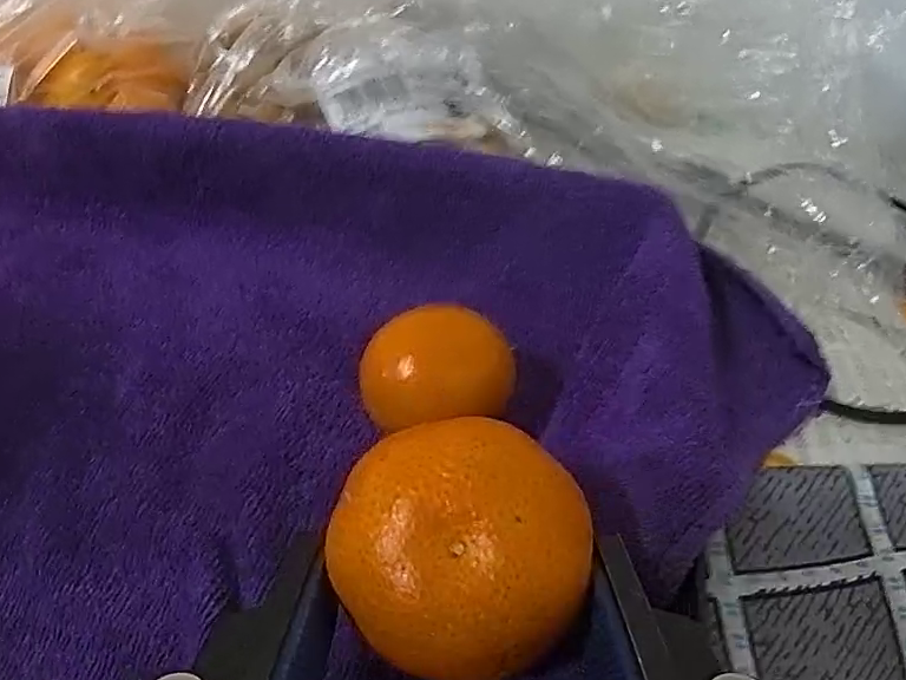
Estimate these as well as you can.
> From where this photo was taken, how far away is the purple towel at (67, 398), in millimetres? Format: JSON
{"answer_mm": 162}
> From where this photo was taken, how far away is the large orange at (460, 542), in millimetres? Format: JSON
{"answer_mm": 98}
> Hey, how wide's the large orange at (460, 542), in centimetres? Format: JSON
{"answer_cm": 4.1}
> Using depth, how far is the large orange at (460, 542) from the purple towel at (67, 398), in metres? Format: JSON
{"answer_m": 0.117}
